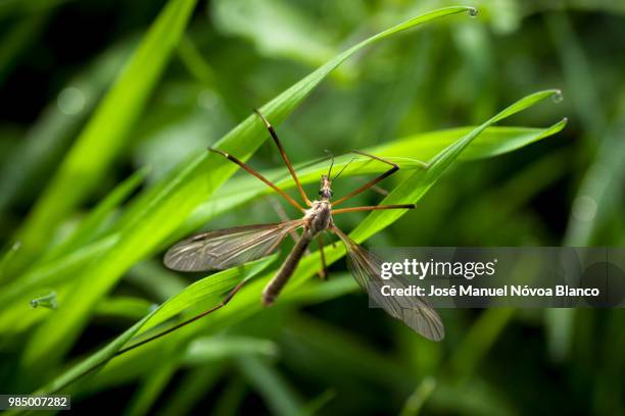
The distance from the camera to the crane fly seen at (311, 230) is 0.147 meters.
